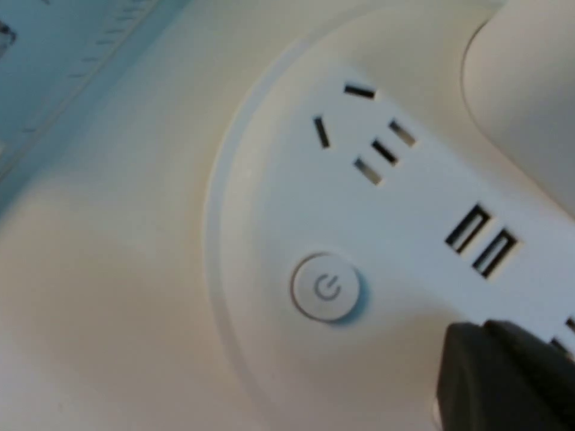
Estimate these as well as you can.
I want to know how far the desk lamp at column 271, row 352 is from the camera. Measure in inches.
Roughly 5.0 inches from the viewpoint.

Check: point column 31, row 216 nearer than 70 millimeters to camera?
no

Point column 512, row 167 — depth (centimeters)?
Maybe 13.3 centimeters.

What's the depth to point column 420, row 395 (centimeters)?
I'd say 12.5 centimeters.

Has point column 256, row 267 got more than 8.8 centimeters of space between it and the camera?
yes

